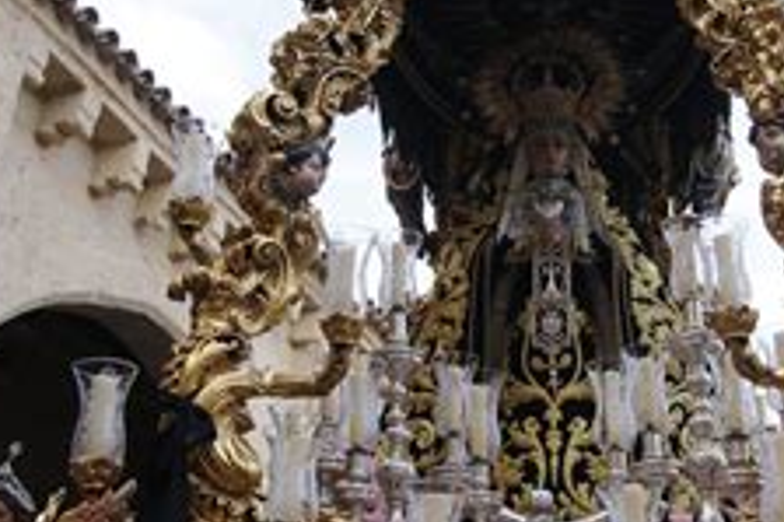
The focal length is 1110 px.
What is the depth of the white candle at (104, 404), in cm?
359.6
